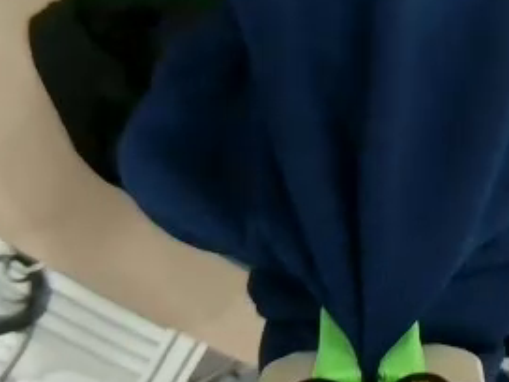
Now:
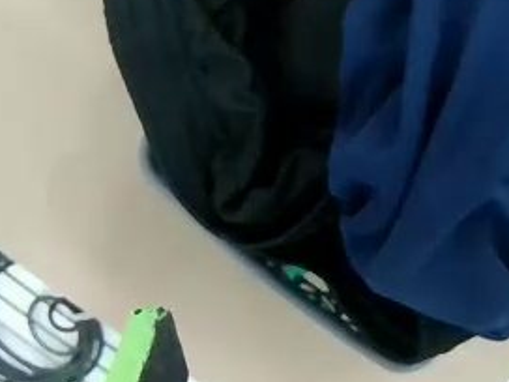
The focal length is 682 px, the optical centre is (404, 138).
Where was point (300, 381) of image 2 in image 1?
[200, 296]
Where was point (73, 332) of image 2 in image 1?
[26, 282]
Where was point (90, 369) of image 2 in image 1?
[42, 314]
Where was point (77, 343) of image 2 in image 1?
[30, 291]
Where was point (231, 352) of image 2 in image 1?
[146, 278]
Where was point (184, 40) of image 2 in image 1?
[89, 57]
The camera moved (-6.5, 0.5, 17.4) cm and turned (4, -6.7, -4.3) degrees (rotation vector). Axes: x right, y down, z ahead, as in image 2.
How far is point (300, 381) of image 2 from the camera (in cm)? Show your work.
Match in image 1: (200, 296)
Lens distortion: too large to triangulate
Depth ≈ 53.6 cm
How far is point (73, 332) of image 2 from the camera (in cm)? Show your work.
Match in image 1: (26, 282)
Lens distortion: too large to triangulate
Depth ≈ 63.5 cm
